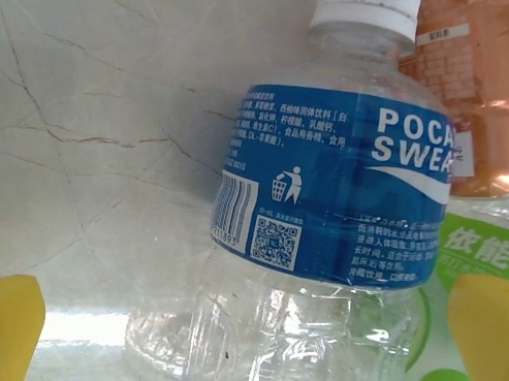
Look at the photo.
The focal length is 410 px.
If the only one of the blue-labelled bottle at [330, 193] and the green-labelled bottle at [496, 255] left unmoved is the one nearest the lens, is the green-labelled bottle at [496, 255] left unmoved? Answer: No
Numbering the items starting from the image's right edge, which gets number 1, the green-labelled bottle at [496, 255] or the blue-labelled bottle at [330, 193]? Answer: The green-labelled bottle
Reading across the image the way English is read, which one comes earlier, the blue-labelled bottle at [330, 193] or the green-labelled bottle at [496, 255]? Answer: The blue-labelled bottle
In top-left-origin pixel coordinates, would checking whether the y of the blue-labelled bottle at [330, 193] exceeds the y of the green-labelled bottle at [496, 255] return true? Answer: No
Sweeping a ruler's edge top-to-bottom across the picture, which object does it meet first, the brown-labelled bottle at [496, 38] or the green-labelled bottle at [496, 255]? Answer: The brown-labelled bottle
